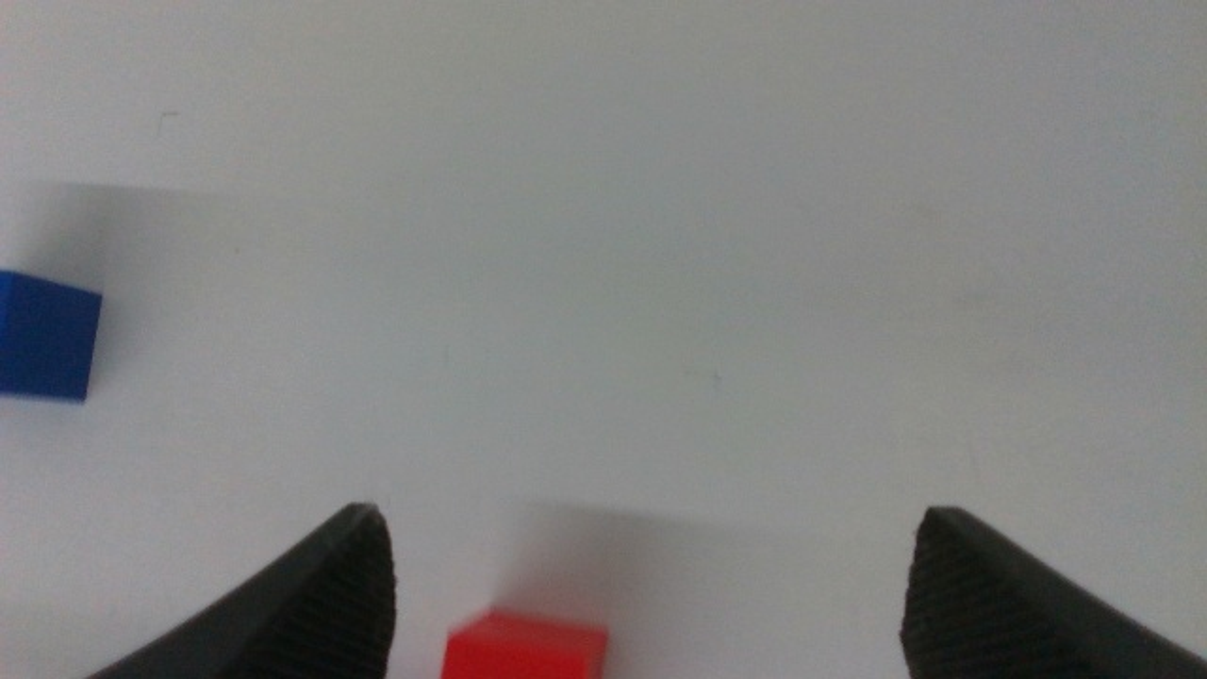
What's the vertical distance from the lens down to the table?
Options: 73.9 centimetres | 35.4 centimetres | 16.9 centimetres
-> 35.4 centimetres
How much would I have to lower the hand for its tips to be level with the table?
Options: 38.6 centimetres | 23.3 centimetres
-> 23.3 centimetres
